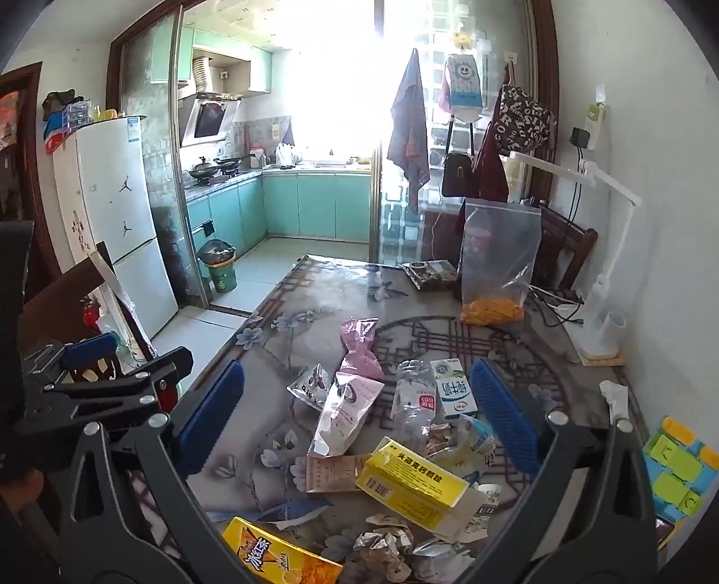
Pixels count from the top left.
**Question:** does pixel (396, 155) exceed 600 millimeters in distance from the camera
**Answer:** yes

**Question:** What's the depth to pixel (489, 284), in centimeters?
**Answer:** around 55.0 centimeters

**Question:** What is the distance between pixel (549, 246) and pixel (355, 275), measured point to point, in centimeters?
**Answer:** around 70.4 centimeters

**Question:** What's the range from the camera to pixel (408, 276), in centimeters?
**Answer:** around 76.3 centimeters

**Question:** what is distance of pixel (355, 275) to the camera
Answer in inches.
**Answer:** around 30.1 inches

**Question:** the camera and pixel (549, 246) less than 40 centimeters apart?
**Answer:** no

